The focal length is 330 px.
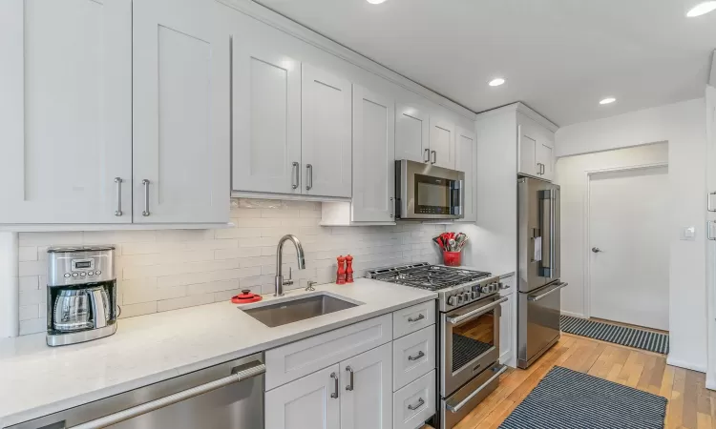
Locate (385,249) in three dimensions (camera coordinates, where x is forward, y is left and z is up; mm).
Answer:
(2850, -238, -305)

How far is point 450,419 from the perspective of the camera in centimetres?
219

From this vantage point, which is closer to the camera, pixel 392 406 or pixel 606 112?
pixel 392 406

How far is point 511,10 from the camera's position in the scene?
172 cm

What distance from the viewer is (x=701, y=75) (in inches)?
99.3

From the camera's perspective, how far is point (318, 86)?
1.94m

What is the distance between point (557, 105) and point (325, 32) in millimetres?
2456

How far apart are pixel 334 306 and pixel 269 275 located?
46cm

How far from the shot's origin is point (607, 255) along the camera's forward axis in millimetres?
4352

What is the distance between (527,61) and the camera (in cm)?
228

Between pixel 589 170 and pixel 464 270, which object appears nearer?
pixel 464 270

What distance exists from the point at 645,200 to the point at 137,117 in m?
5.25

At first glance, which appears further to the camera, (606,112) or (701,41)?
(606,112)

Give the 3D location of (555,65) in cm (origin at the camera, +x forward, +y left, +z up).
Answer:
(234, -142, 108)

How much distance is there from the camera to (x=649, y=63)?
91.5 inches

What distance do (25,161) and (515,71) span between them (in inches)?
110

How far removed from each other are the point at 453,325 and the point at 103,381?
187 centimetres

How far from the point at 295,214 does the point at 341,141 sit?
1.91ft

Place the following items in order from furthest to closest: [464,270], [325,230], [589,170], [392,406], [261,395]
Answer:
[589,170] → [464,270] → [325,230] → [392,406] → [261,395]

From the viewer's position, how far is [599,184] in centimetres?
439

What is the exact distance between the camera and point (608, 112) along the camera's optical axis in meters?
3.35

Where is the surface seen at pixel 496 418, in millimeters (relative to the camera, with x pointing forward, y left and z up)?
(2309, -986, -1447)

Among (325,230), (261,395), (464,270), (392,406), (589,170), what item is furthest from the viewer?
(589,170)
